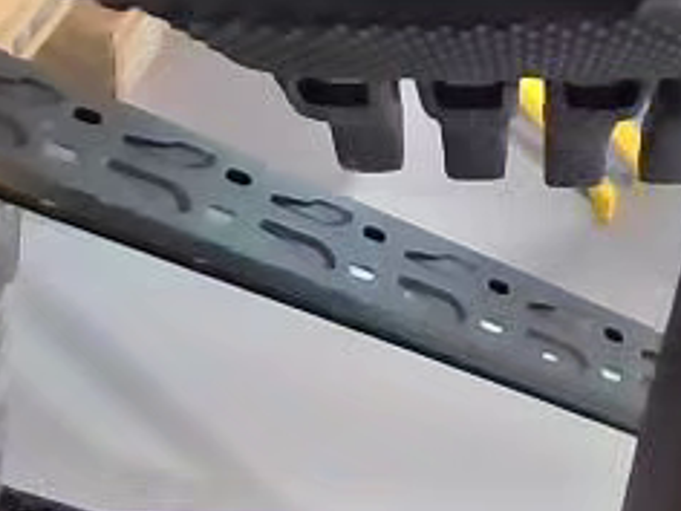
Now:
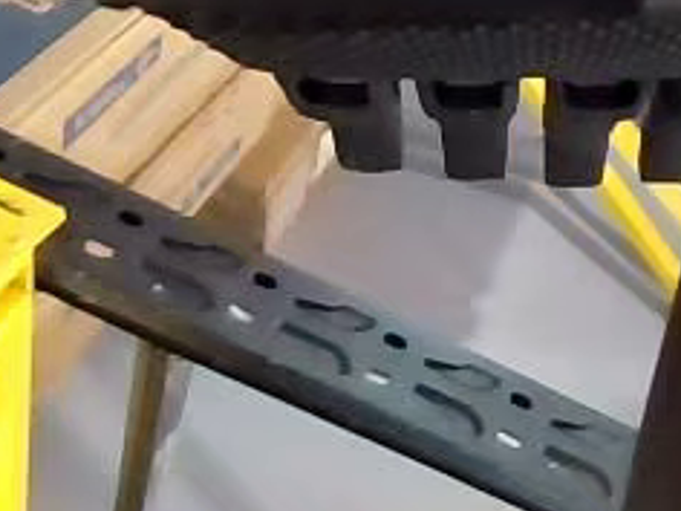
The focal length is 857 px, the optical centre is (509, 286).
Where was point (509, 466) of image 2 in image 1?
[365, 298]
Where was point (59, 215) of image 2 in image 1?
out of view
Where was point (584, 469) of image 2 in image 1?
[438, 296]
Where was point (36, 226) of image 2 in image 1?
out of view
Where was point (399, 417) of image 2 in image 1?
[245, 253]
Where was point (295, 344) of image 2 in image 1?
[127, 183]
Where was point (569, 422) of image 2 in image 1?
[425, 253]
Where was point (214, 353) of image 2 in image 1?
[39, 196]
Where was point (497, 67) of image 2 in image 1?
on the gripper
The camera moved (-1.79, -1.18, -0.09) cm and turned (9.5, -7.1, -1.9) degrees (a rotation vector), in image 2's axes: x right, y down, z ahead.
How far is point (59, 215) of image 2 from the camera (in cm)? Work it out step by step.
In image 1: out of view, so can't triangulate
Depth ≈ 34.7 cm
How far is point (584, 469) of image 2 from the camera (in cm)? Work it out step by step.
In image 1: (438, 296)
Lens distortion: small
Without the rotation = (438, 296) rotated by (-9.5, 7.1, 1.9) degrees = (542, 439)
Parallax in x = 542 - 584 = -42 px
Pixels from centre = 542 - 509 = 33 px
Depth = (focal length * move right - pixels from centre * move ahead) / parallax = (857 * (-1.79) - 33 * (-0.09)) / (-42) = (-1534.03 - (-2.97)) / (-42) = -1531.06 / (-42) = 36.5 cm
